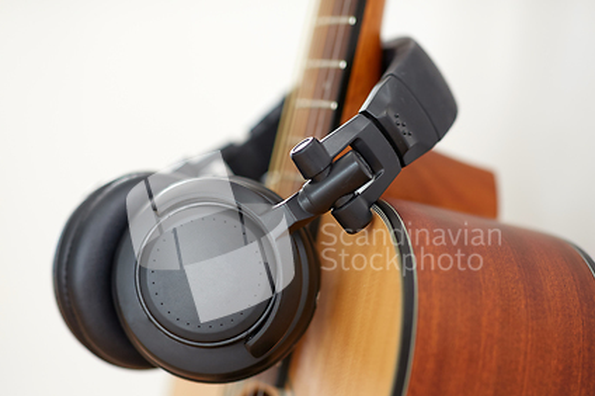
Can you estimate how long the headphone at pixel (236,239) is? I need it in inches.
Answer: 7.5 inches
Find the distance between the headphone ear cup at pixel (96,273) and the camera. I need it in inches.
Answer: 9.7 inches
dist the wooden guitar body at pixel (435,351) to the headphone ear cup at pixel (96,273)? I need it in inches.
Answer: 6.3 inches
